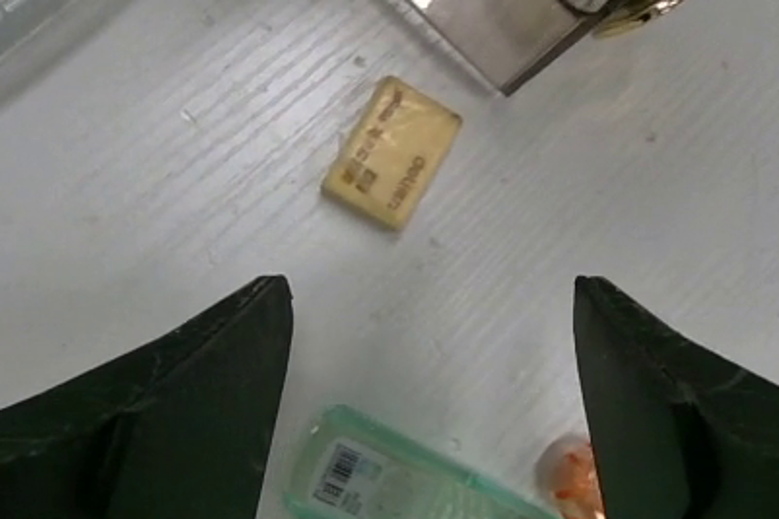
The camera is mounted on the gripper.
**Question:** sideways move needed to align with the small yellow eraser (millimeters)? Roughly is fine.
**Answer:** left 8 mm

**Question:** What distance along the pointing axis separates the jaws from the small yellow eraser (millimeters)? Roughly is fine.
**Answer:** 46 mm

